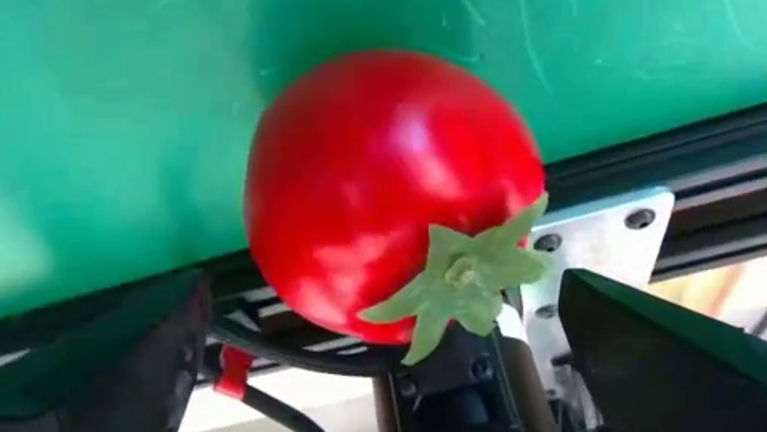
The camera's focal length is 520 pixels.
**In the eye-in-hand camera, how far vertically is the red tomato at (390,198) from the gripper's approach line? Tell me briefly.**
Roughly 0.023 meters up.

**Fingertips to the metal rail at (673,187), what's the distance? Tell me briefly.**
It's 0.130 meters.

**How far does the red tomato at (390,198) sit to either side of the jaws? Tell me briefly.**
0.003 meters left to line up with the red tomato at (390,198).

